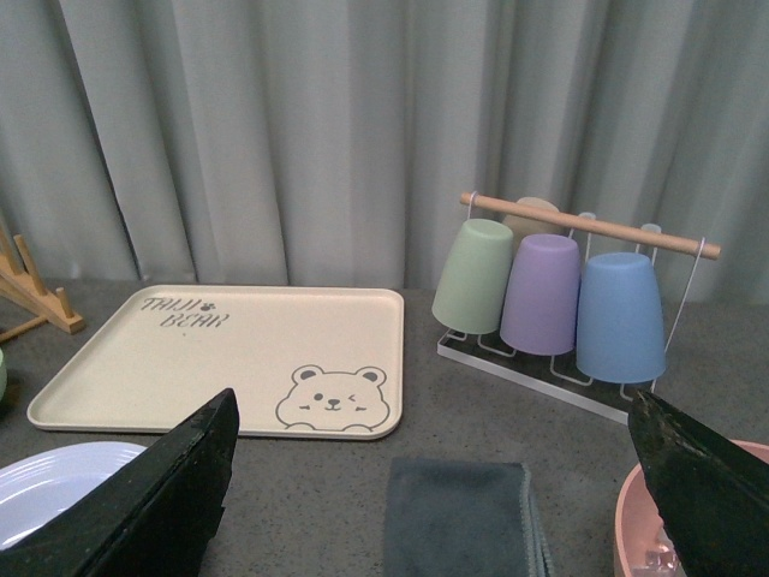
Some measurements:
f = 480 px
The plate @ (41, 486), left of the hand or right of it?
Left.

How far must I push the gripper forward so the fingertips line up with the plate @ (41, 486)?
Around 178 mm.

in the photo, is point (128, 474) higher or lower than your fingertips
Lower.

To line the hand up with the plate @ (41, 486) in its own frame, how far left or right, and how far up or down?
287 mm to the left, 258 mm down.

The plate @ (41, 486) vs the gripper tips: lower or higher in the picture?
Lower.

